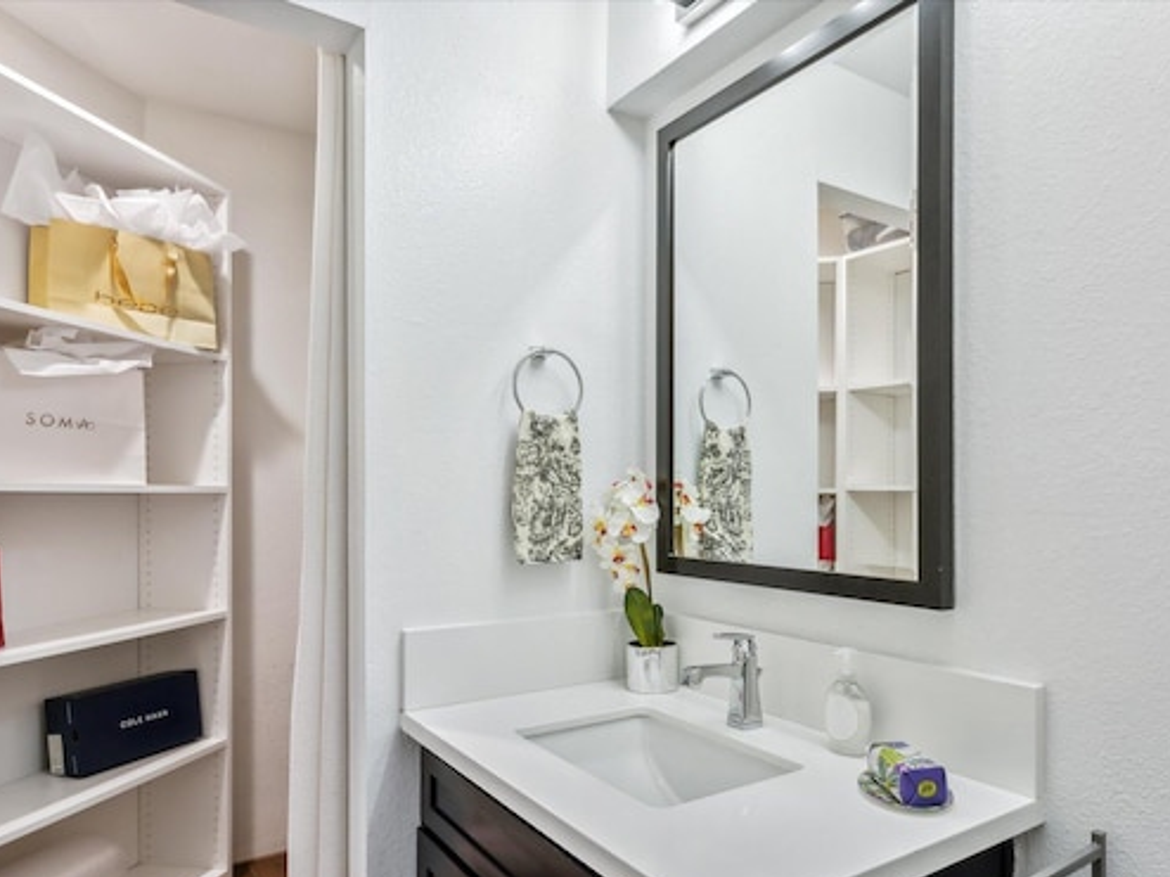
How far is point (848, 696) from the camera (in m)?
1.241
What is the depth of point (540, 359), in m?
1.625
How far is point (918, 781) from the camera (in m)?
1.029
